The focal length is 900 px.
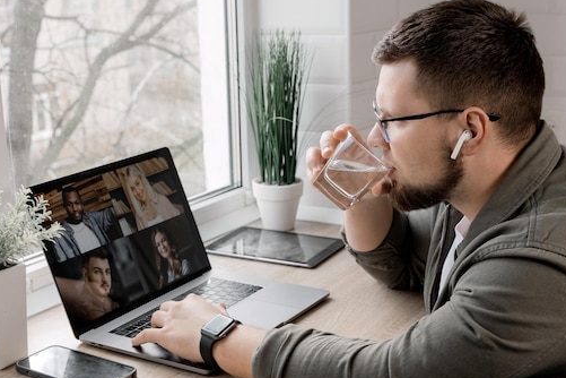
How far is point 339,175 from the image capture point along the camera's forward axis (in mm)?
1635

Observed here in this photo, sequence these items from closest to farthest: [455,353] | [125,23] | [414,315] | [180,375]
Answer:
[455,353] → [180,375] → [414,315] → [125,23]

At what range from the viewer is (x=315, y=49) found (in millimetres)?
2159

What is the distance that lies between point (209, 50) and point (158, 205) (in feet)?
2.03

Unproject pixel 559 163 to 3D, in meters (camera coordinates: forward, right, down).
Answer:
(1.35, 0.41, -0.04)

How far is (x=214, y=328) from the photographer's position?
1392 mm

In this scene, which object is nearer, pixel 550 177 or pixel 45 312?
pixel 550 177

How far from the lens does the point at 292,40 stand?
7.17 feet

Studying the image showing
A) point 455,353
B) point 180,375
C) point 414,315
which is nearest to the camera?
point 455,353

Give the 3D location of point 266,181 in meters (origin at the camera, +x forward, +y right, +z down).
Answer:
(2.15, -0.04, -0.02)

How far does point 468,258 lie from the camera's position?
127 cm

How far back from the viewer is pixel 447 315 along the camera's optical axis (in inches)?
47.5

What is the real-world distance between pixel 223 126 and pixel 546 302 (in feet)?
4.20

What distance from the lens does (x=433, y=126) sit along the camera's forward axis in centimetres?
134

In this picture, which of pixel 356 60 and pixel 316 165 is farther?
pixel 356 60

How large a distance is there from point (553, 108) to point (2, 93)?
1.49 m

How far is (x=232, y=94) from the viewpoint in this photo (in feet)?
7.52

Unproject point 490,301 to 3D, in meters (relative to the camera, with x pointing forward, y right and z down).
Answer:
(1.18, 0.27, 0.15)

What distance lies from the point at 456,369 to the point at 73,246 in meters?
0.70

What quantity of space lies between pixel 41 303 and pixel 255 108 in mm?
751

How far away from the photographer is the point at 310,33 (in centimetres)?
216

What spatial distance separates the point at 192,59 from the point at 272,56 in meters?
0.22
